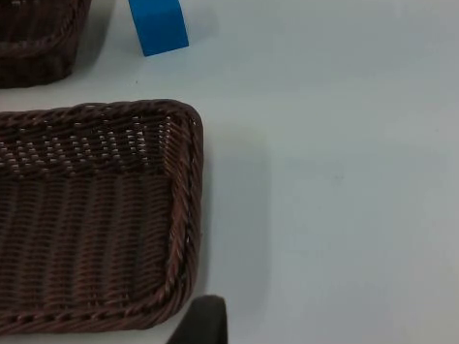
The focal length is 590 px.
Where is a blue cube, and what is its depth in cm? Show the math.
Position in the image: (153, 4)
Edge pixels: (135, 24), (181, 12)
Size in pixels = √((181 - 135)² + (24 - 12)²) = 48 px
Actual size ≈ 4.7 cm
Distance from the camera = focal length × actual size / size in pixels = 590 × 4.7 / 48 = 57.8 cm
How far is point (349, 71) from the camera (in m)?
0.575
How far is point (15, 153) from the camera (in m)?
0.496
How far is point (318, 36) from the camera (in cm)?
61.3
